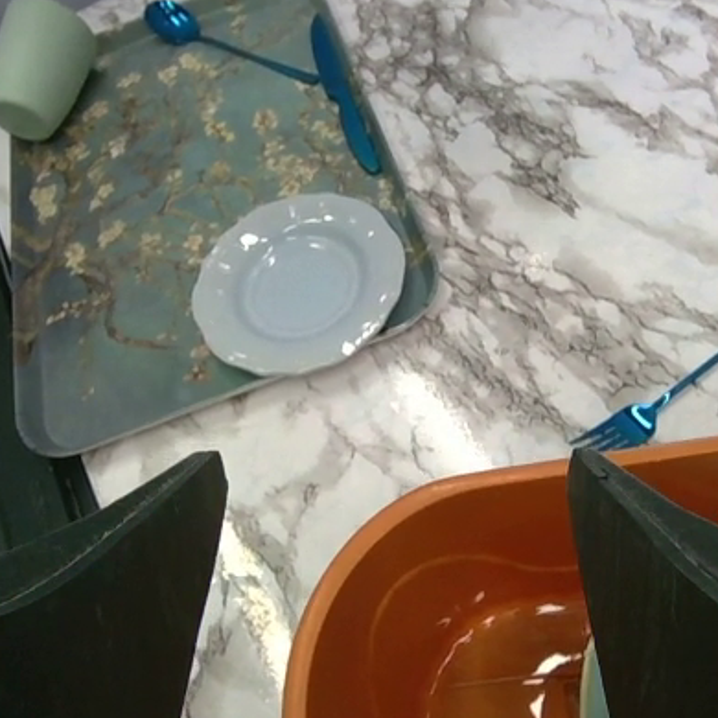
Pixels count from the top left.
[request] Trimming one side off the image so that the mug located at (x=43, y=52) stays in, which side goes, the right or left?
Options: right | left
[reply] right
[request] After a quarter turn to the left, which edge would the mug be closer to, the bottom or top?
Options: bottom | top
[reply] bottom
